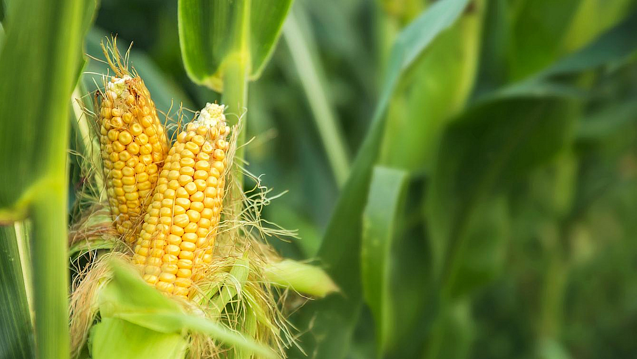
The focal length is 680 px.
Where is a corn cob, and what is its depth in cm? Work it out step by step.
Pixel: (185, 204)
Opposite edges: (161, 291), (213, 105)
Size in pixels = sqrt((213 - 161)^2 + (291 - 105)^2) = 193 px
True size ≈ 15.5 cm
Depth = focal length * true size / size in pixels = 680 * 15.5 / 193 = 54.6 cm
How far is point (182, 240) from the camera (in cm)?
55.3
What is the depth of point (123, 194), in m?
0.57
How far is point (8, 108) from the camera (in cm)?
49.4
